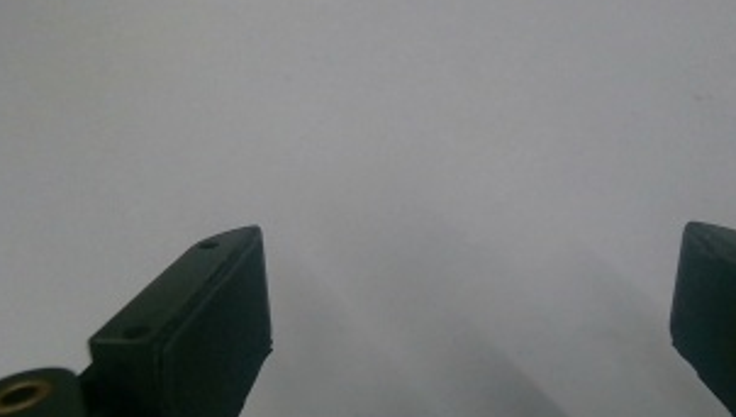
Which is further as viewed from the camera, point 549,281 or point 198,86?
point 198,86

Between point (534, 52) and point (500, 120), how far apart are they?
41mm

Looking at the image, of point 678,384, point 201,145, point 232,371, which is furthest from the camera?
point 201,145

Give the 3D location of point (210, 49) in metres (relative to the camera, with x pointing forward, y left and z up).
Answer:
(0.197, 0.056, 0.057)

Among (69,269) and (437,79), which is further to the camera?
(437,79)

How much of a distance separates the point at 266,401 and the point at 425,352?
40 millimetres

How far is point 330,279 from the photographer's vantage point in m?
0.145

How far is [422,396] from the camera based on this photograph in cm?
12.7

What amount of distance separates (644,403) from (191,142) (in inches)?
5.88

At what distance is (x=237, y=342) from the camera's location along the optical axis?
0.277 feet

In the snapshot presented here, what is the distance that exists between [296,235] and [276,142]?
1.40 inches

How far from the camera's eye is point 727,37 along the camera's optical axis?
0.680 ft

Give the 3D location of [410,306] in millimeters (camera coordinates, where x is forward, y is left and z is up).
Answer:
(140, -12, -26)

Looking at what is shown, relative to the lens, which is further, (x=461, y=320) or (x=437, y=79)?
(x=437, y=79)

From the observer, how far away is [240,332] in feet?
0.280

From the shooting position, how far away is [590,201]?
159mm

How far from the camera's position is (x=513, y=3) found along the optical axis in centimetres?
21.7

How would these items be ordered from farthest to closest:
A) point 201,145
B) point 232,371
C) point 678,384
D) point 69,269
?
point 201,145, point 69,269, point 678,384, point 232,371

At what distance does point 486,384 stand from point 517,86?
0.109 m

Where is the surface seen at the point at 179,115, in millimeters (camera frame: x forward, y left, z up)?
(179, 60, 30)

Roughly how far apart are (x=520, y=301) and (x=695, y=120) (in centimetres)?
10.3

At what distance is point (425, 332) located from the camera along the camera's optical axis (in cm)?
13.6

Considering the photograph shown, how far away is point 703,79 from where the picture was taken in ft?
0.631
